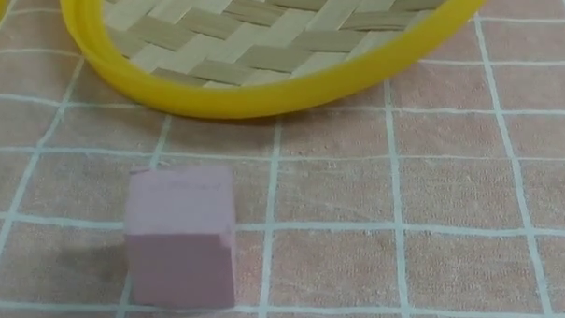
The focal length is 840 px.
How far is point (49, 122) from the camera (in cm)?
36.6
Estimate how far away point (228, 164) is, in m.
0.34
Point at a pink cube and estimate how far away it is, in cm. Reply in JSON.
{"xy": [178, 221], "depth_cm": 26.7}
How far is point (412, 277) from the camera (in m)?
0.29
